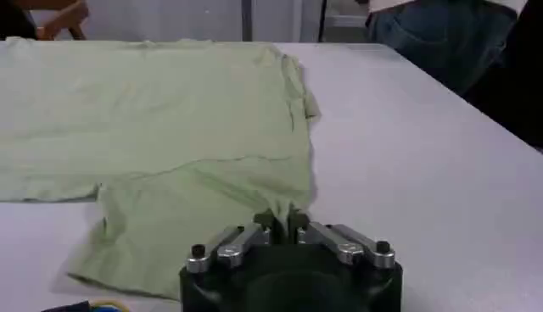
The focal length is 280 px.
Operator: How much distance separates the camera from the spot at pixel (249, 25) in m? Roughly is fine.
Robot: around 1.7 m
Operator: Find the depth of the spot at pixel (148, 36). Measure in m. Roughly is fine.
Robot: around 1.8 m
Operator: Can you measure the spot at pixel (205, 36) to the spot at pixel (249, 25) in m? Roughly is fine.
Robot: around 0.3 m
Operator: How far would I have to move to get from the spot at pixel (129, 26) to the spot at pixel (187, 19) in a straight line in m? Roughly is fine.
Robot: around 0.4 m
